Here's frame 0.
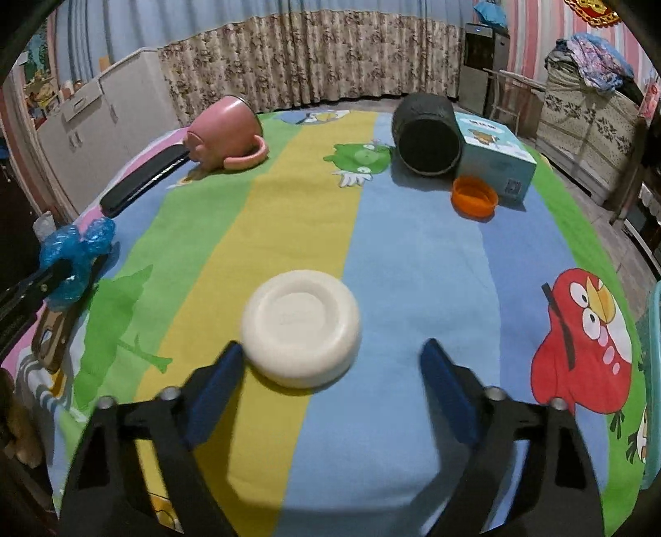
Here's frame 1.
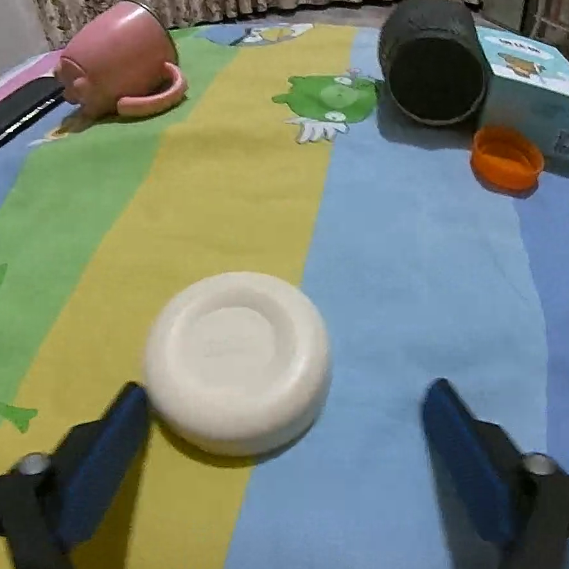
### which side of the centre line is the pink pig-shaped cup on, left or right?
left

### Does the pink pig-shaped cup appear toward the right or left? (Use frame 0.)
left

